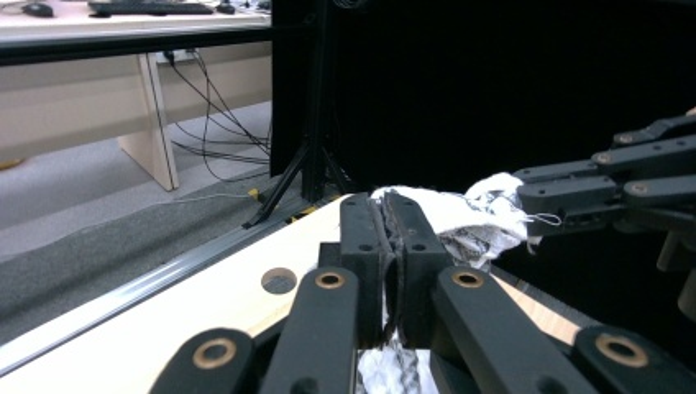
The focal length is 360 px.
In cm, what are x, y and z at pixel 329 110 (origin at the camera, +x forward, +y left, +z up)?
(145.0, 7.8, 35.1)

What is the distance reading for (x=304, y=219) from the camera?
61.5 cm

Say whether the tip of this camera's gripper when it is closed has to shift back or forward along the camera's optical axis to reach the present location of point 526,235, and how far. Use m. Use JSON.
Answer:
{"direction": "forward", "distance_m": 0.041}

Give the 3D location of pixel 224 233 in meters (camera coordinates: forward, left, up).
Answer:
(1.463, 0.510, -0.151)

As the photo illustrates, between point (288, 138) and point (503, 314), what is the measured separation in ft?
4.951

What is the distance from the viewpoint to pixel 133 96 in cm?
134.8

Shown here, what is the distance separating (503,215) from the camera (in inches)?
6.05

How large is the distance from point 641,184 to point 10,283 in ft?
5.260

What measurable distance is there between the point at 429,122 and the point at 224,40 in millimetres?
692

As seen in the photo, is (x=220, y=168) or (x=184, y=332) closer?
(x=184, y=332)

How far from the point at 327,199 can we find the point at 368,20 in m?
0.801

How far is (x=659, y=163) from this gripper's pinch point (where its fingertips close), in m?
0.143

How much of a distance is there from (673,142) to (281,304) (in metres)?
0.421

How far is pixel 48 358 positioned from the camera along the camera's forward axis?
37.7cm

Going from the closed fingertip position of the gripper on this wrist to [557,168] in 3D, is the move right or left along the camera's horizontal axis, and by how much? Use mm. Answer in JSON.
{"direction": "right", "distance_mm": 90}

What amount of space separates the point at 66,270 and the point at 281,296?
1.158m

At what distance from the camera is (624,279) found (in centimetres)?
95.6

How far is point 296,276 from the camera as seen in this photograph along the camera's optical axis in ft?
1.671

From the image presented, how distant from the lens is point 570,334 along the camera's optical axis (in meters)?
0.477

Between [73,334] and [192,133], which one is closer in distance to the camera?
[73,334]

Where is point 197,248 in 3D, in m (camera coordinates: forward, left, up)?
(1.347, 0.570, -0.195)

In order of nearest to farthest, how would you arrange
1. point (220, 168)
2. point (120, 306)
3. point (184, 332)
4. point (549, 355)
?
point (549, 355), point (184, 332), point (120, 306), point (220, 168)

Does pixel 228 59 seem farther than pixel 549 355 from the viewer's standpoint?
Yes

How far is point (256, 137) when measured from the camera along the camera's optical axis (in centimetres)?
210.8

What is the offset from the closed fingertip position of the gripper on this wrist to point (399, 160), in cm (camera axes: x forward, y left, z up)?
(124.8, -18.7, 14.9)

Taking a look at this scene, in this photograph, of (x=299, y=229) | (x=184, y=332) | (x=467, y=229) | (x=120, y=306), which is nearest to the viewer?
(x=467, y=229)

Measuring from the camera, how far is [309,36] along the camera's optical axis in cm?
125.8
